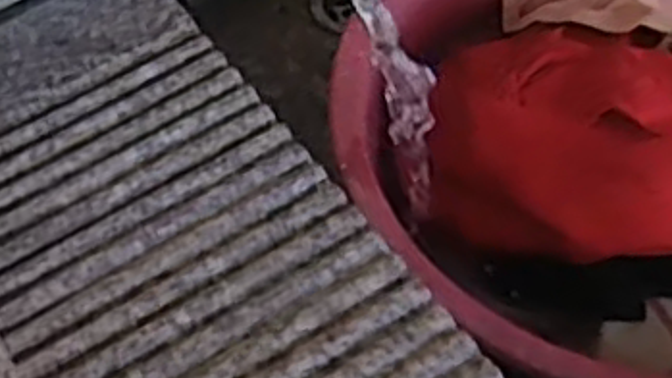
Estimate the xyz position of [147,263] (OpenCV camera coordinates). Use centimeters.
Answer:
(-10.6, 4.2, 60.8)

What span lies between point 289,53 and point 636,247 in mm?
330

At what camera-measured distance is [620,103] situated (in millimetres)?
621

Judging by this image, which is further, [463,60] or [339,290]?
[463,60]

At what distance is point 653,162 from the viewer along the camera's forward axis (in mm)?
604

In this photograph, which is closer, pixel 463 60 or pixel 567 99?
pixel 567 99

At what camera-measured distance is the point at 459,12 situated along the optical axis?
0.789m

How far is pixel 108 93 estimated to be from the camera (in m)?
0.689

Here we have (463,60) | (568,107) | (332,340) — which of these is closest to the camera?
(332,340)

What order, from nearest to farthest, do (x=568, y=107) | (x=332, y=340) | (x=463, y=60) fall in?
(x=332, y=340) → (x=568, y=107) → (x=463, y=60)

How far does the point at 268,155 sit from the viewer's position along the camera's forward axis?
65.0cm

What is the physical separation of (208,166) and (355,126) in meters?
0.095

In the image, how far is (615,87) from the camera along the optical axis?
631mm

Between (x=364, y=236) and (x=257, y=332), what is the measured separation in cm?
8.3

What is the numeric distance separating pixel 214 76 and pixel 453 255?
0.610 feet

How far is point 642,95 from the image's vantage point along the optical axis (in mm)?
626

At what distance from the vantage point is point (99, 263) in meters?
0.610

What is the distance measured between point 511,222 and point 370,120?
0.340 feet

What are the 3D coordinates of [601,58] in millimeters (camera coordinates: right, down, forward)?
(155, -77, 654)

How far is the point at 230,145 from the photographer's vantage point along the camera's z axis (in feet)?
2.155

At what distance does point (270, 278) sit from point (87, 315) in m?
0.103

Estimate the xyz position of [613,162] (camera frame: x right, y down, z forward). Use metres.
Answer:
(0.151, -0.015, 0.615)

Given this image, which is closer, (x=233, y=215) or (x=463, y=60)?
(x=233, y=215)
